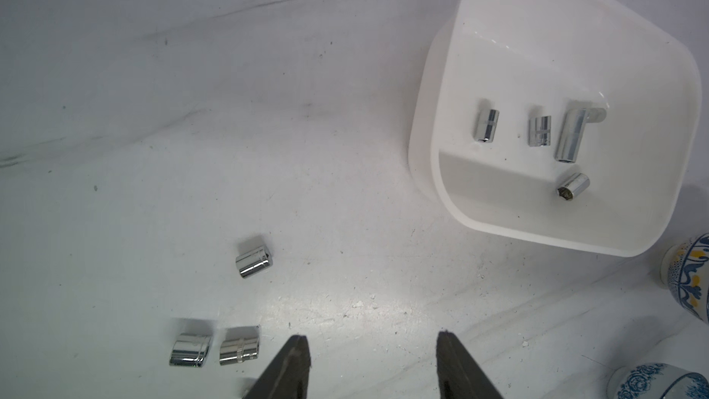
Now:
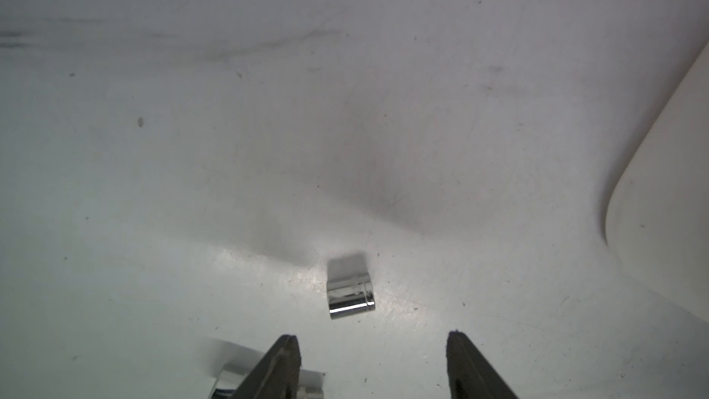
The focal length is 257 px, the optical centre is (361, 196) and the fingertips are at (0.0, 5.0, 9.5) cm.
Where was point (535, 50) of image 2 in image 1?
[327, 89]
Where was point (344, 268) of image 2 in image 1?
[248, 247]
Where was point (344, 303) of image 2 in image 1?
[249, 266]
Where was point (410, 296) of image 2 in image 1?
[301, 255]
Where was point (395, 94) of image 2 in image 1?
[249, 134]
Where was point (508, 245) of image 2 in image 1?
[357, 205]
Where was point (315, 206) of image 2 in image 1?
[218, 211]
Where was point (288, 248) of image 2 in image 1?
[206, 242]
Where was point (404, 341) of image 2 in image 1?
[308, 288]
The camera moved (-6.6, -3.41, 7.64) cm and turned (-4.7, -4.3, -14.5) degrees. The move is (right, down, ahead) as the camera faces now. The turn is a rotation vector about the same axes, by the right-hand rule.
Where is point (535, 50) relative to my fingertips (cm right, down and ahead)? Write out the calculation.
Match in image 1: (327, 89)
Lens distortion: small
Corrected for the turn = (327, 89) rotated by (4.7, 4.3, 14.5) degrees = (377, 61)
Shift in x = 377 - 535 = -158 px
Pixels from centre = 377 - 361 = 16 px
Depth = (focal length · move right - pixels from centre · move ahead) / shift = (257 · (-6.6) - 16 · 7.64) / (-158) = (-1696.2 - 122.24) / (-158) = -1818.44 / (-158) = 11.5 cm
Right of the camera ≈ 7.8 cm
Down from the camera ≈ -6.1 cm
From the fingertips = (right, down, depth) - fingertips = (7.8, -6.1, 11.5) - (0.0, 5.0, 9.5) = (7.8, -11.1, 2.0) cm
Is that point where the fingertips would close? no
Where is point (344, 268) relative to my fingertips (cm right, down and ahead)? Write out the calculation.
Match in image 1: (248, 247)
Lens distortion: small
Corrected for the turn = (248, 247) rotated by (4.7, 4.3, 14.5) degrees = (265, 198)
Shift in x = 265 - 344 = -79 px
Pixels from centre = 265 - 361 = -96 px
Depth = (focal length · move right - pixels from centre · move ahead) / shift = (257 · (-6.6) - (-96) · 7.64) / (-79) = (-1696.2 - (-733.44)) / (-79) = -962.76 / (-79) = 12.2 cm
Right of the camera ≈ -0.8 cm
Down from the camera ≈ 3.2 cm
From the fingertips = (right, down, depth) - fingertips = (-0.8, 3.2, 12.2) - (0.0, 5.0, 9.5) = (-0.8, -1.8, 2.7) cm
Is that point where the fingertips would close? no
